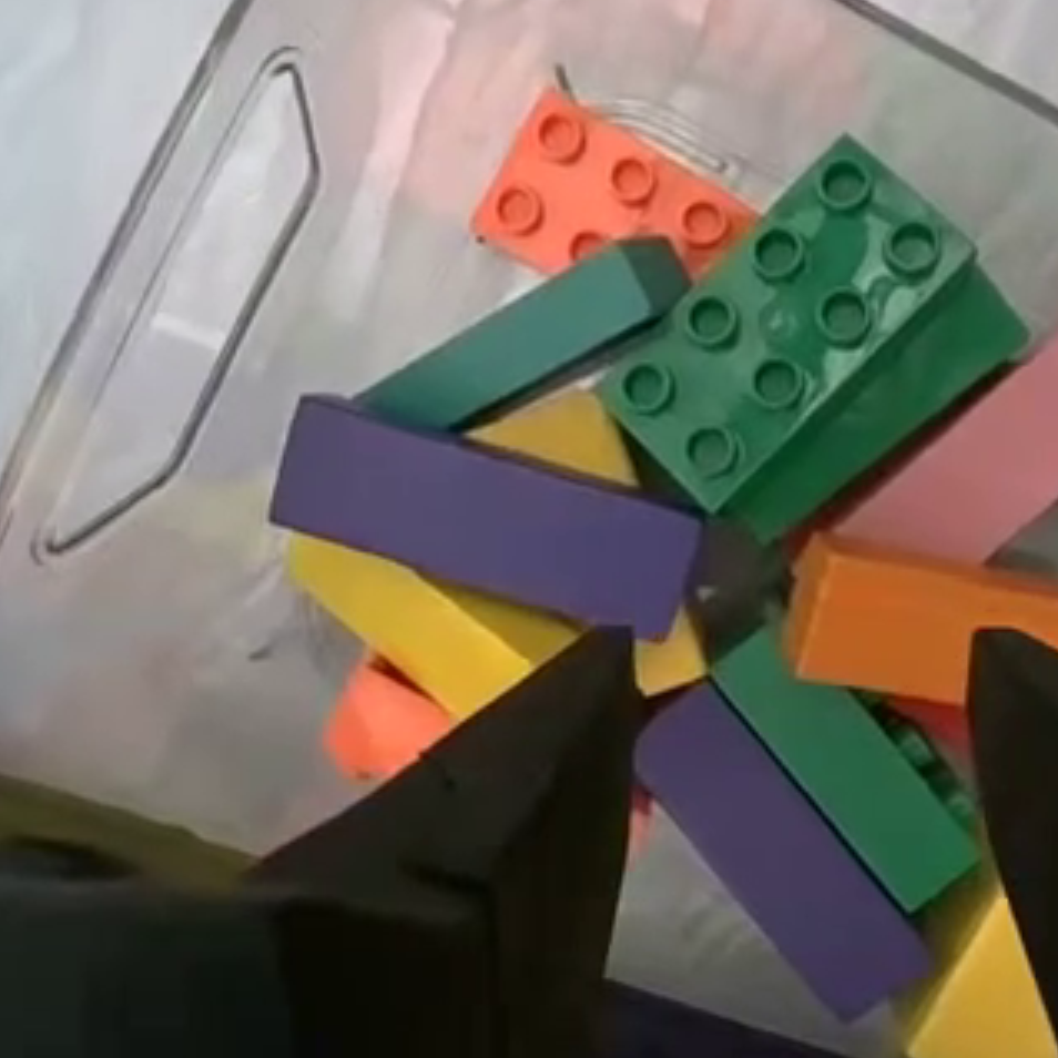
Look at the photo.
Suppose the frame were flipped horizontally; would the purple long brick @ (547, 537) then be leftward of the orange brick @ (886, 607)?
no
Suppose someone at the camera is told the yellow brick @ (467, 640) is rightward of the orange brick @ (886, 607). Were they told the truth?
no
